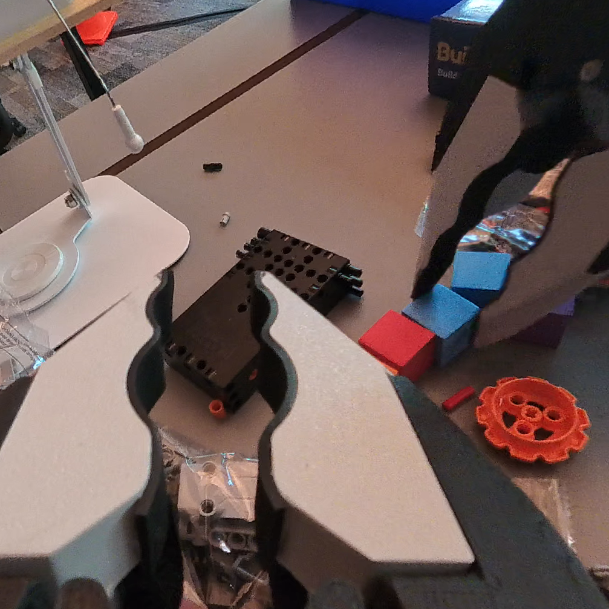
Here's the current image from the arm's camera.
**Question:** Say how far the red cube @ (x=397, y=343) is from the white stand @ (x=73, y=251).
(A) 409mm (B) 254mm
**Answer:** (B)

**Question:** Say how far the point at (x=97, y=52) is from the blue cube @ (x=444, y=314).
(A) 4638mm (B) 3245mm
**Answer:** (B)

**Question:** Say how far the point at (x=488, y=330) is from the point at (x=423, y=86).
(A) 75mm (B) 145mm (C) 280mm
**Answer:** (C)

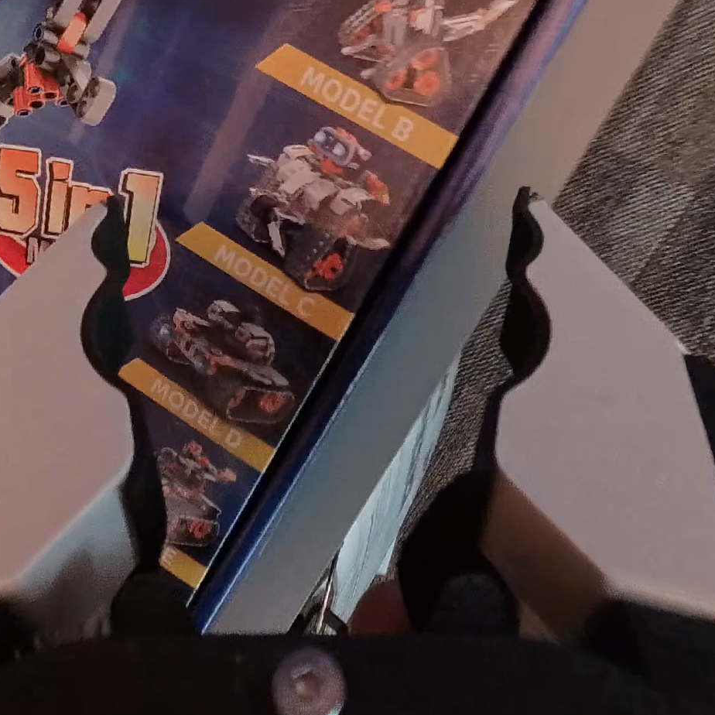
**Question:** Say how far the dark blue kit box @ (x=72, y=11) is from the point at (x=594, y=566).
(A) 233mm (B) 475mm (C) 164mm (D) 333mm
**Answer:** (C)

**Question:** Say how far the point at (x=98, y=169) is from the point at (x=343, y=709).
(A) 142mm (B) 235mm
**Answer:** (A)

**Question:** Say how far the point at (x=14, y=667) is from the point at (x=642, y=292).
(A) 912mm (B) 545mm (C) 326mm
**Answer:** (A)

